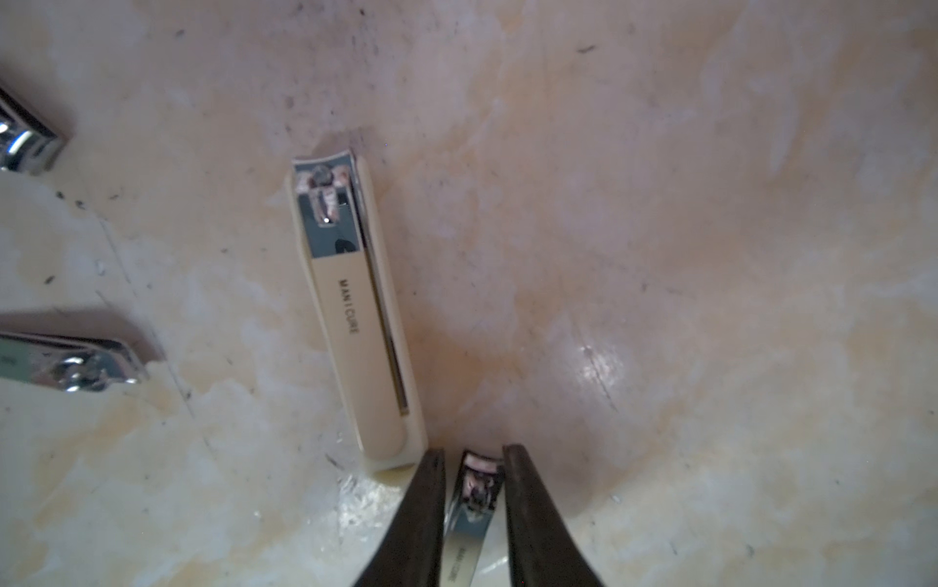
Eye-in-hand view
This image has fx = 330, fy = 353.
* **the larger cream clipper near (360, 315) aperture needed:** 2.2 cm
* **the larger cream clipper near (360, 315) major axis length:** 8.8 cm
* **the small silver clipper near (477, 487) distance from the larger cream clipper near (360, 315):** 6.0 cm
